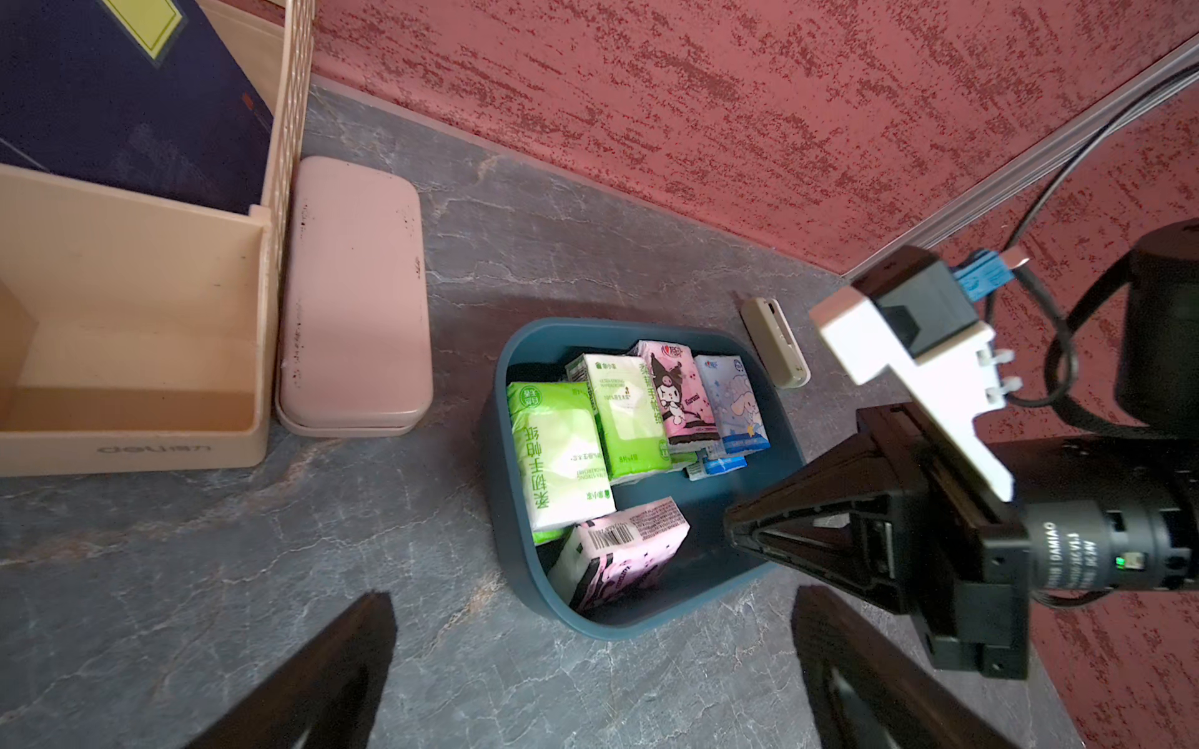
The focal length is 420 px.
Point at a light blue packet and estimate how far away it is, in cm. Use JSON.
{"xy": [732, 401], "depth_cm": 32.2}
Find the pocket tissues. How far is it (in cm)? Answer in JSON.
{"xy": [626, 416], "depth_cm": 25.8}
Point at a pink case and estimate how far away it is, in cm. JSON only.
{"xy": [353, 298], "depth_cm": 23.1}
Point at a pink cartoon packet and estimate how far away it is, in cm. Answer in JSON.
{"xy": [675, 395], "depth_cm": 29.0}
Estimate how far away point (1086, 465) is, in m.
0.166
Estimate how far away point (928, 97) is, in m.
0.492
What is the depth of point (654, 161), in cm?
49.3
